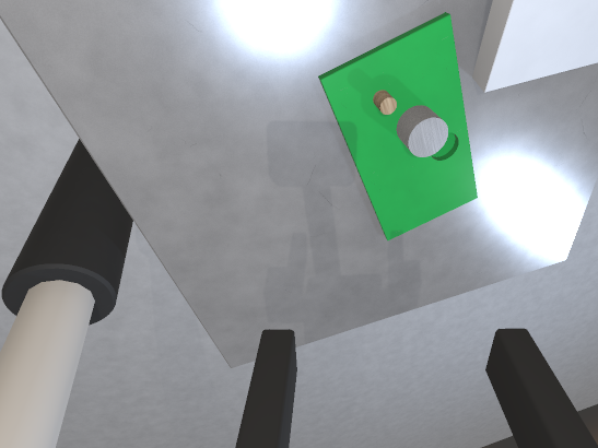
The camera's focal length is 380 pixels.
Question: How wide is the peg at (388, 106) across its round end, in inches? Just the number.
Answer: 0.6

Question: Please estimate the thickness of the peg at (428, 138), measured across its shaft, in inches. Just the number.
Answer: 1.5

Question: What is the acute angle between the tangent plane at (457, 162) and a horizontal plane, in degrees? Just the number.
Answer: 0

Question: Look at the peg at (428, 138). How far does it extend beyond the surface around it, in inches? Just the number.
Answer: 1.1

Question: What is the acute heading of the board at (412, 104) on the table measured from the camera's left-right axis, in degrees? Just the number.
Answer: 65

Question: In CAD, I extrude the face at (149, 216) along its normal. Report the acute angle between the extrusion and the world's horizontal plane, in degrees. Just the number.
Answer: 90

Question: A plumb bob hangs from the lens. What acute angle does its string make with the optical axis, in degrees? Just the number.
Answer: 40

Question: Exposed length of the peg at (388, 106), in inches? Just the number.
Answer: 0.7

